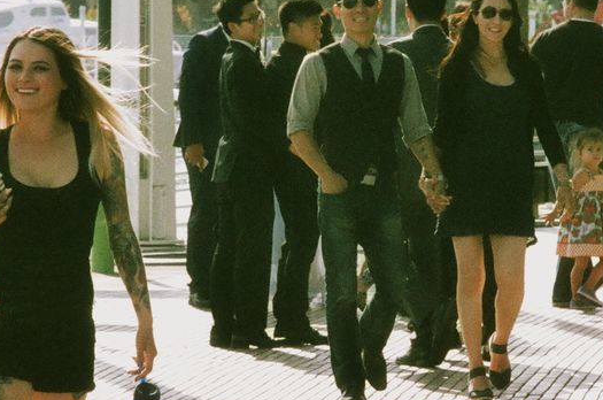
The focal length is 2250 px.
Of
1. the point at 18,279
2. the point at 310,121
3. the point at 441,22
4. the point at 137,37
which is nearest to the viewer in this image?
the point at 18,279

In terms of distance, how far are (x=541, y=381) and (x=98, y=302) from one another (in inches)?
202

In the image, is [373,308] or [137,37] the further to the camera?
[137,37]

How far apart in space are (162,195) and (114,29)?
5.04ft

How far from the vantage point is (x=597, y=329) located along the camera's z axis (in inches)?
538

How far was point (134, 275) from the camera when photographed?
6.54 meters

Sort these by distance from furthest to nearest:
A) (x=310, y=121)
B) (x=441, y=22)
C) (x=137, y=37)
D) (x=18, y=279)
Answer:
(x=137, y=37) → (x=441, y=22) → (x=310, y=121) → (x=18, y=279)

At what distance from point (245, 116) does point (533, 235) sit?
2554 millimetres

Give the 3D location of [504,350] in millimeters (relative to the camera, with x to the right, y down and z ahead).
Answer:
(988, 728, 10928)

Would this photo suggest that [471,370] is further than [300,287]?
No

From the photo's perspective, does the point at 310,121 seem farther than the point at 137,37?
No

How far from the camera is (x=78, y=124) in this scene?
6352mm

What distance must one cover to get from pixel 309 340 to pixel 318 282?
1.93 meters

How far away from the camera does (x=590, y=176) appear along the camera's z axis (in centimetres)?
1366

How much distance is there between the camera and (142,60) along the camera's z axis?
18.3m

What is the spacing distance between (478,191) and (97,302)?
5799mm

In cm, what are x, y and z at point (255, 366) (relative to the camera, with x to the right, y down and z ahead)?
(-25, 89, 1212)

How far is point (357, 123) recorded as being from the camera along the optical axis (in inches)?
415

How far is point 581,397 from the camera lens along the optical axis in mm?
10870

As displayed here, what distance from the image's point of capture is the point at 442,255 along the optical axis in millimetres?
12544

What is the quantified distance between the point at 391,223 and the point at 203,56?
3388 millimetres

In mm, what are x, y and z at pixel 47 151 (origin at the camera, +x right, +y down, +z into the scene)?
(-707, -136, 6272)

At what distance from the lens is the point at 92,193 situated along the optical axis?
20.6 feet
